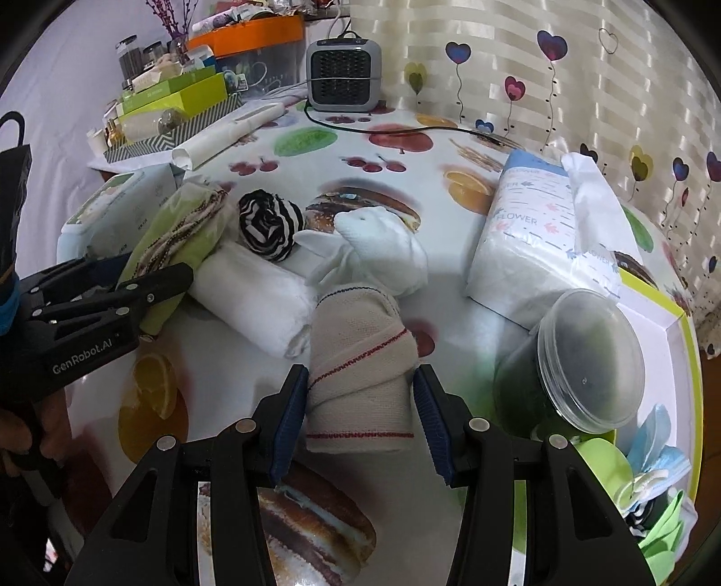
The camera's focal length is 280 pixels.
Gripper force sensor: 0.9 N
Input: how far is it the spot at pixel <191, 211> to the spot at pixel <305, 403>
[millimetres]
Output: 141 mm
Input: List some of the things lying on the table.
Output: Rolled cloths, tissue pack, lidded plastic container, small grey heater
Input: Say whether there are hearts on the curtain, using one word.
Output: Yes
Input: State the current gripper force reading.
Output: 0.9 N
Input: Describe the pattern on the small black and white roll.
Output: Black and white stripes
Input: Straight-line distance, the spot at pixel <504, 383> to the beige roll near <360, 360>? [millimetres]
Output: 87 mm
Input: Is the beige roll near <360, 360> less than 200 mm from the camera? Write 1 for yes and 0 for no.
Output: 1
